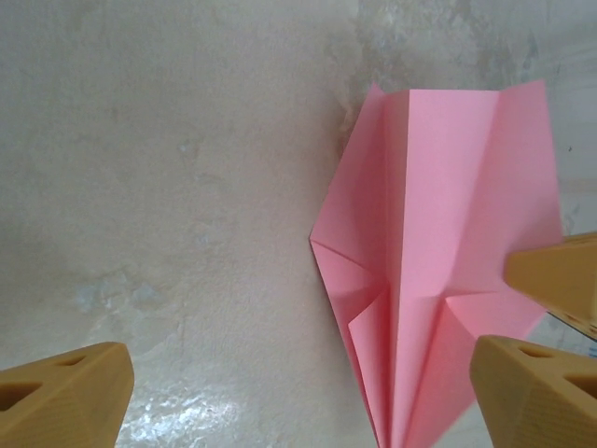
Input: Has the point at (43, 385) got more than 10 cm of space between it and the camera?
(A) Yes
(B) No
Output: B
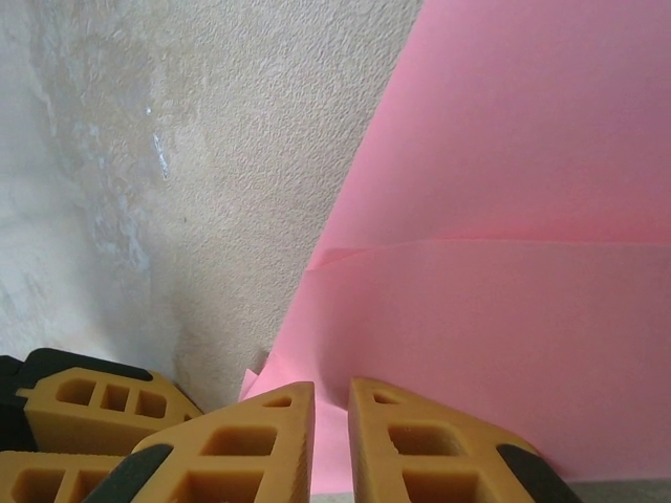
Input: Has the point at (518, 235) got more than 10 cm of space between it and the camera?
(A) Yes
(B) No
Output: B
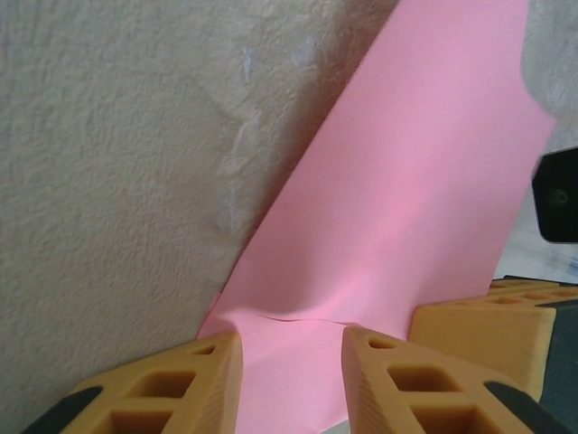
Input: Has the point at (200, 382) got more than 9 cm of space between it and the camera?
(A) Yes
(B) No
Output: B
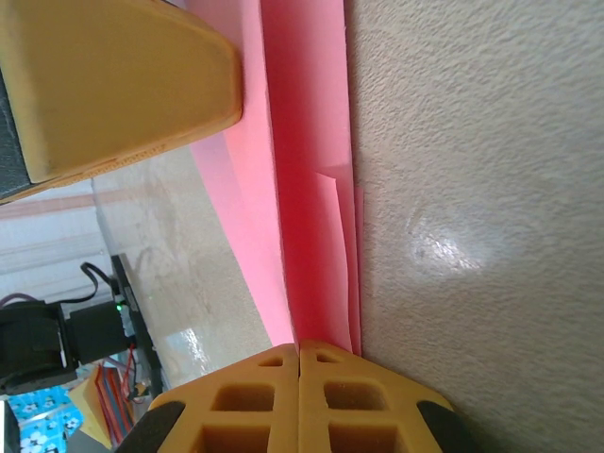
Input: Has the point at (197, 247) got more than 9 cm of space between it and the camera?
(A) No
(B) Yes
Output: B
